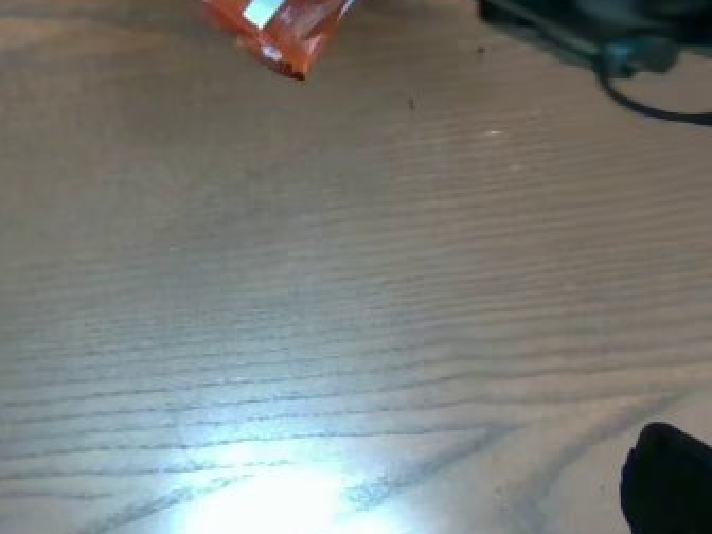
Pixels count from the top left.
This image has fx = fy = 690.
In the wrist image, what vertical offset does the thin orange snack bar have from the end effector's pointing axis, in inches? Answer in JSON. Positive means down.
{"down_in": -1.2}
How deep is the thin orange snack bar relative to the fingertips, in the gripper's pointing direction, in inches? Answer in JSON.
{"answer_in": 7.8}
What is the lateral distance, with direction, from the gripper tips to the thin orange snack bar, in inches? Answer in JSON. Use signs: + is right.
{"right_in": -0.2}
